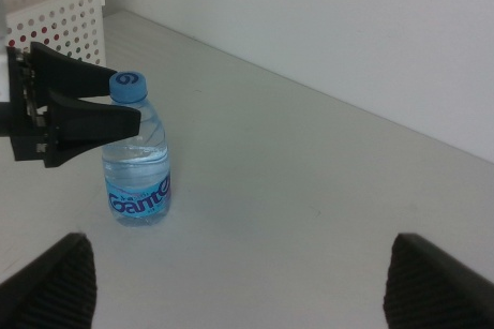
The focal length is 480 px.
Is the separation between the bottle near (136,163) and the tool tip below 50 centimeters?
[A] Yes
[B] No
A
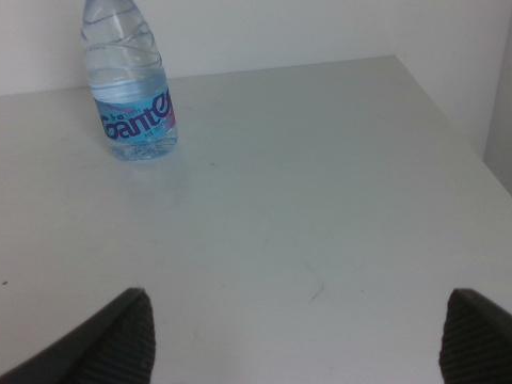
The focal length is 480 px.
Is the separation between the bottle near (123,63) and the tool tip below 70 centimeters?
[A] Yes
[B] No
A
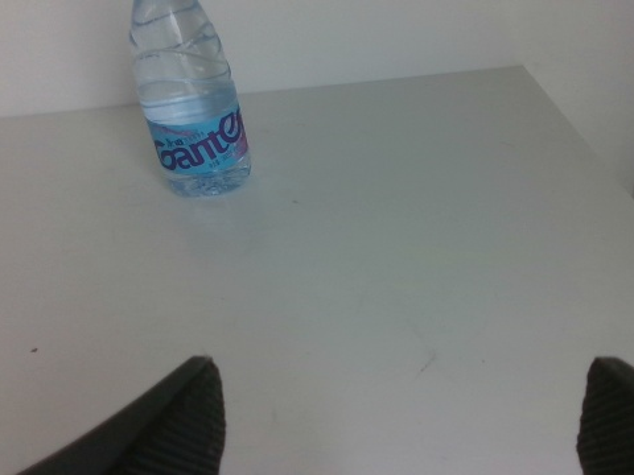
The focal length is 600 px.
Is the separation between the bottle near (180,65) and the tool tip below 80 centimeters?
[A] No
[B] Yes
B
